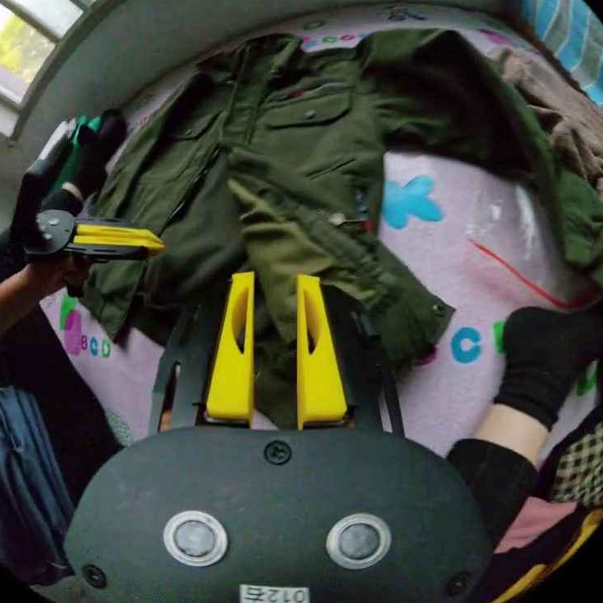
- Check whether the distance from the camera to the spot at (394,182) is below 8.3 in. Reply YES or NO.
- NO
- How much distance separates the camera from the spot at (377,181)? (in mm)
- Depth: 262 mm.
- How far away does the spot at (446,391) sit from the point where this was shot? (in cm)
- The depth is 22.6 cm.
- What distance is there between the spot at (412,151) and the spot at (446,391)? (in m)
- Looks like 0.322 m.
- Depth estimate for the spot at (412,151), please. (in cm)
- Around 26.9 cm.
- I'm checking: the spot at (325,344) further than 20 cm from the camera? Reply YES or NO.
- NO
